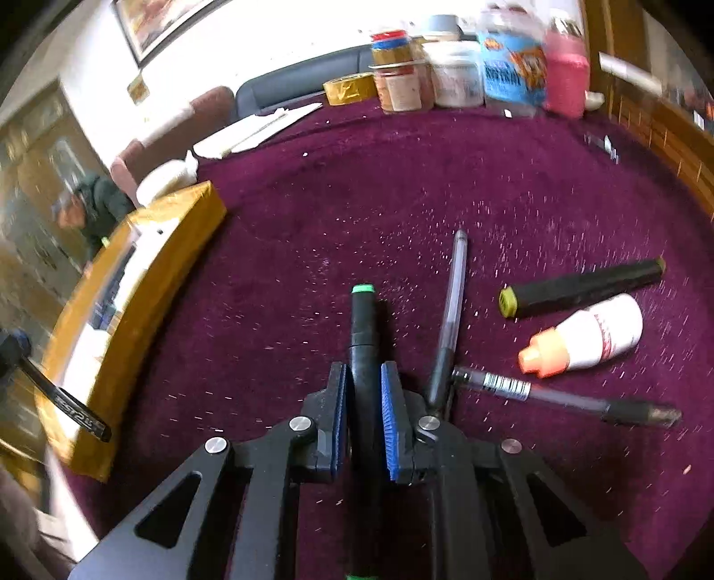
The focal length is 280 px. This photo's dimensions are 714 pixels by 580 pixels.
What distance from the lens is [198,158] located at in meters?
0.487

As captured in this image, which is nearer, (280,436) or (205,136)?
(280,436)

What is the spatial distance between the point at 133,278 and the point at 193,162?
0.280m

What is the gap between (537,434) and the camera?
9.4 centimetres

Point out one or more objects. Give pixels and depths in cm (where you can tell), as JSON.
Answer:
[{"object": "clear pen", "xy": [453, 304]}, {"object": "black green-capped marker", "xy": [364, 321], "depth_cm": 13.0}, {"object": "yellow-ended black marker", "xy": [580, 288], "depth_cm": 11.1}, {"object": "barcoded pen", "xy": [558, 395], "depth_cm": 9.7}, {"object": "small clip", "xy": [605, 145]}, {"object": "orange cap", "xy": [548, 353], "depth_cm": 9.8}]

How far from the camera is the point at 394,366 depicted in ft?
0.357

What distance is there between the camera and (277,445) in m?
0.067

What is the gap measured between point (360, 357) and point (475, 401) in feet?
0.187

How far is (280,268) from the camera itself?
0.194 m

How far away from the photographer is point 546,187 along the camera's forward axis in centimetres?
17.8

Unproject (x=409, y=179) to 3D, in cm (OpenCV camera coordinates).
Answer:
(4.4, -10.7, 22.0)

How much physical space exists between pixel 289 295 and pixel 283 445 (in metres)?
0.121

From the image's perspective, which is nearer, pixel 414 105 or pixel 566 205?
pixel 566 205

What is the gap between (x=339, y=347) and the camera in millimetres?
146

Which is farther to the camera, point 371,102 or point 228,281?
point 371,102

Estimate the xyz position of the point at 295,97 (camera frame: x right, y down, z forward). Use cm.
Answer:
(-34.7, -111.6, 116.6)

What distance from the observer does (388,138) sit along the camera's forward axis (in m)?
0.279

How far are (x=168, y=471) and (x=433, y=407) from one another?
168 millimetres
